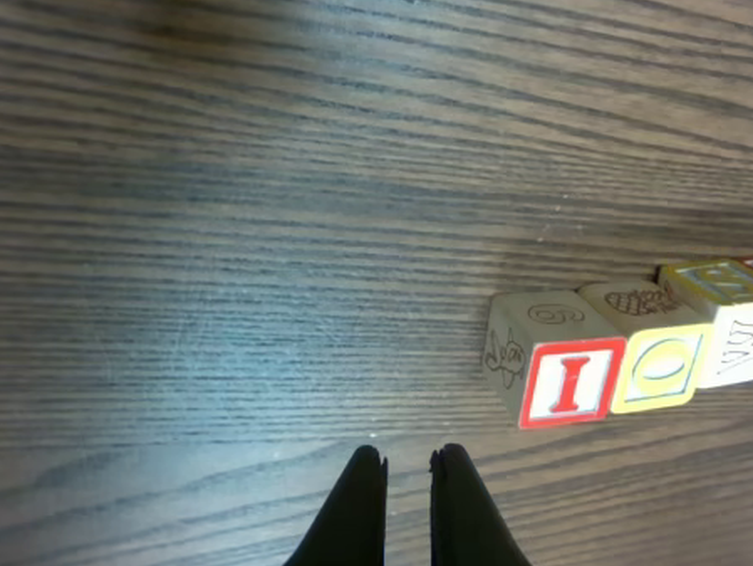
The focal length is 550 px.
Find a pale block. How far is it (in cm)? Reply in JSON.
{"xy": [747, 304], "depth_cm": 16.2}
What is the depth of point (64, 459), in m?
0.16
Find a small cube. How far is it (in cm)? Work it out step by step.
Pixel: (664, 330)
Opposite edges: (637, 281), (671, 406)
Span in the image = √((671 − 637)² + (406 − 281)²) = 130 px
Real span ≈ 4.1 cm
Depth = focal length × real span / span in the image = 550 × 4.1 / 130 = 17.3 cm
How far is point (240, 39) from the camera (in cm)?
12.6
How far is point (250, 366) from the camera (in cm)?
16.5
